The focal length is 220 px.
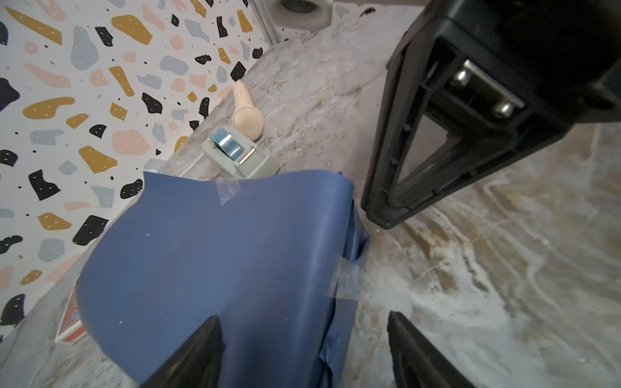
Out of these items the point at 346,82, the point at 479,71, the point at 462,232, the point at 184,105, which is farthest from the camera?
the point at 184,105

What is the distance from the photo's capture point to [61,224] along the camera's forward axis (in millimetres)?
390

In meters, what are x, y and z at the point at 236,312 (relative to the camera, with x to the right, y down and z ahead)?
(-0.034, 0.050, 0.108)

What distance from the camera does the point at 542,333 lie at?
0.388ft

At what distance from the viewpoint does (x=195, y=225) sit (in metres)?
0.165

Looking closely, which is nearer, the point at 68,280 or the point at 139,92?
the point at 68,280

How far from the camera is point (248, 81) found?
0.544 m

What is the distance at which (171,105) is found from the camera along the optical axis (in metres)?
0.502

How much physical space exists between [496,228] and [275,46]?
2.245 feet

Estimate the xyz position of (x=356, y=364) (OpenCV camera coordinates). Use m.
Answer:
(0.033, 0.098, 0.143)

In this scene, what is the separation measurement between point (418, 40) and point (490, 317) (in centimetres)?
14.7

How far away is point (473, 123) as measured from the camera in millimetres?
96

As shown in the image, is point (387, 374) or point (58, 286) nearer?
point (387, 374)

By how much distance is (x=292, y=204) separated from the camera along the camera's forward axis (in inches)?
4.95

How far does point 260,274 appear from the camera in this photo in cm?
11.2

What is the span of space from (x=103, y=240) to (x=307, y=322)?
21.7 cm

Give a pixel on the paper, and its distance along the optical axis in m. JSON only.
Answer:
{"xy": [219, 256], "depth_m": 0.136}

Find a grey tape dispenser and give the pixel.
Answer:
[240, 156]

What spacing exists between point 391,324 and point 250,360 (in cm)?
6.1
